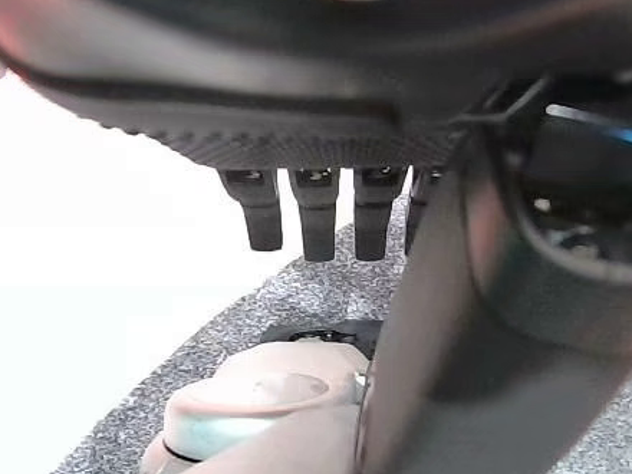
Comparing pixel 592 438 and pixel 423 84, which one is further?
pixel 592 438

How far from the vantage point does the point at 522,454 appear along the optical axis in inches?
3.15

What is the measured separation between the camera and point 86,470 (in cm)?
44.8

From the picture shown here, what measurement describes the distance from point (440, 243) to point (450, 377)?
23mm

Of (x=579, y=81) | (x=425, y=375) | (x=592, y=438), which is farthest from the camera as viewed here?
(x=592, y=438)

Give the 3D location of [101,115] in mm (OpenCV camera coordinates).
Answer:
(-31, -17, 68)

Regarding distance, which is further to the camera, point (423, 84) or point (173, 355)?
point (173, 355)

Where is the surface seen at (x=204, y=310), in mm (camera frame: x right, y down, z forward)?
(-125, 85, 492)

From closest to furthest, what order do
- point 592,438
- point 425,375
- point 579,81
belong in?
point 579,81 < point 425,375 < point 592,438

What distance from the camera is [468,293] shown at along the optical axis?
63 mm

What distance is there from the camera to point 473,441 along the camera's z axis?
8.0 cm

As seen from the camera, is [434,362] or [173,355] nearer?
[434,362]

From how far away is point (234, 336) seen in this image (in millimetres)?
486

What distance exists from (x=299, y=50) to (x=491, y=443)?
0.248 ft

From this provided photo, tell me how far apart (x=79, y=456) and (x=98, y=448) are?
0.02 metres

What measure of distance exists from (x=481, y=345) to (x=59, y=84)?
72 millimetres

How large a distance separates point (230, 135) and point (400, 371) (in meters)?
0.06

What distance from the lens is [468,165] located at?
0.201 ft

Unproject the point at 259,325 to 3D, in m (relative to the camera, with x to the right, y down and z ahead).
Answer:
(-0.063, 0.102, 0.489)

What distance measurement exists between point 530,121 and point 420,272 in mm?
31

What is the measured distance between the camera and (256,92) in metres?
0.06

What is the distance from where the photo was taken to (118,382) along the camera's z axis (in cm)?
47.3

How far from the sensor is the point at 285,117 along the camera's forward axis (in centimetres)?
6.7
